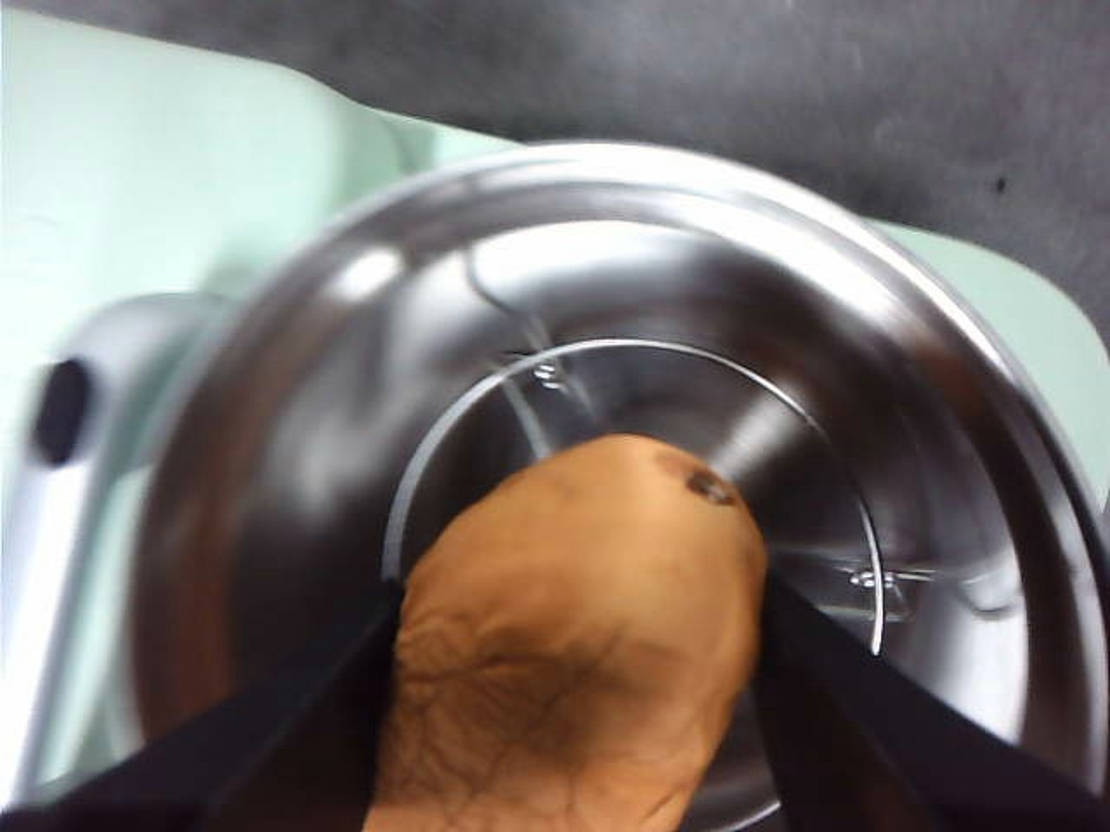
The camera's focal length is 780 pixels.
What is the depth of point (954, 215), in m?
0.229
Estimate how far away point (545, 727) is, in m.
0.095
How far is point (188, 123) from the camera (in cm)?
19.3
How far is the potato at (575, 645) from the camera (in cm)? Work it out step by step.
Physical size ~ 4.6 cm
Endpoints: (400, 616), (749, 674)
Apparent size = sqrt((749 - 400)**2 + (674 - 616)**2) = 354 px
Depth = focal length * physical size / apparent size = 780 * 4.6 / 354 = 10.1 cm
